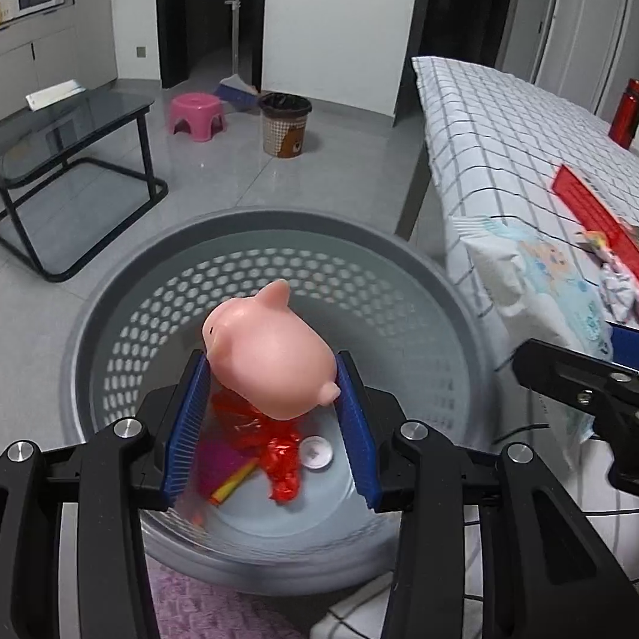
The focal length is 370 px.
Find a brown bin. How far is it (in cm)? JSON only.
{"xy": [284, 124], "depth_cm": 164.7}
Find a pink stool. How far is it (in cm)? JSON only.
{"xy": [197, 114], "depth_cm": 179.1}
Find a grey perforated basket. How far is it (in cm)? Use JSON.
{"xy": [127, 310], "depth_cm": 25.1}
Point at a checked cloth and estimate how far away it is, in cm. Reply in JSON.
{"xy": [499, 130], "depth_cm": 42.0}
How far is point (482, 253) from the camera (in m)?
0.12
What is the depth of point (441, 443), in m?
0.07
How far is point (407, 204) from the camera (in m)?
1.09
